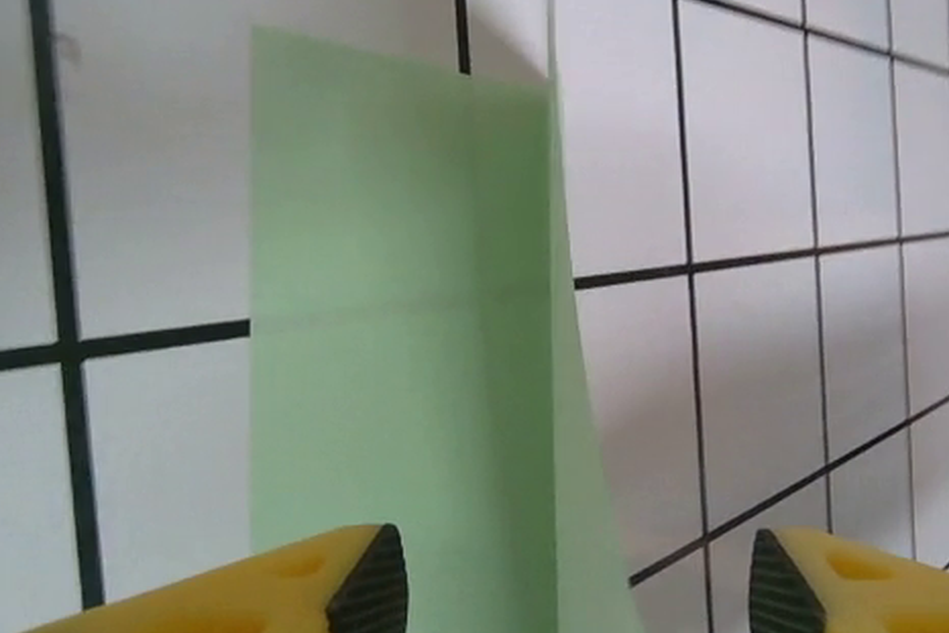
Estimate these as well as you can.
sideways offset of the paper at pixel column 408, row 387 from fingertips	left by 4.2 cm
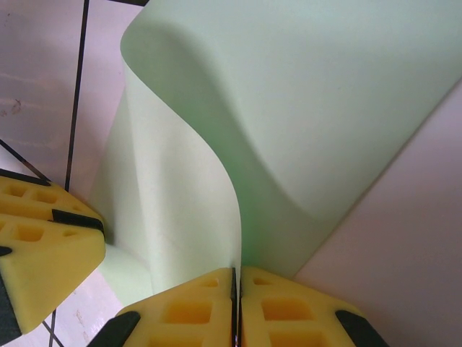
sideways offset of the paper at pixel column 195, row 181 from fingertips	left by 1.5 cm
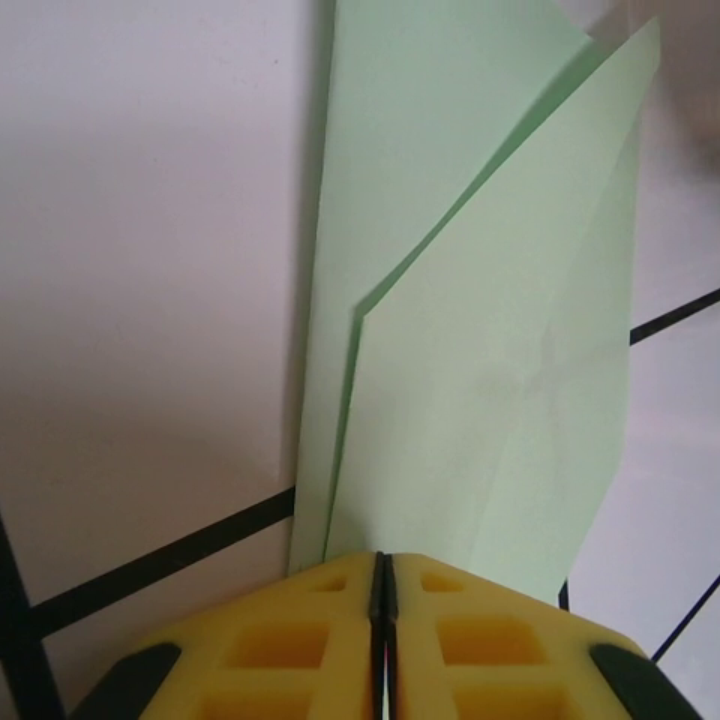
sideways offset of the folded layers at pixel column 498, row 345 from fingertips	right by 2.2 cm
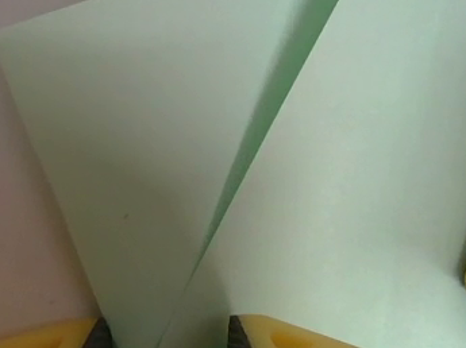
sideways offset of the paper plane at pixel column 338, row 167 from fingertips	right by 3.5 cm
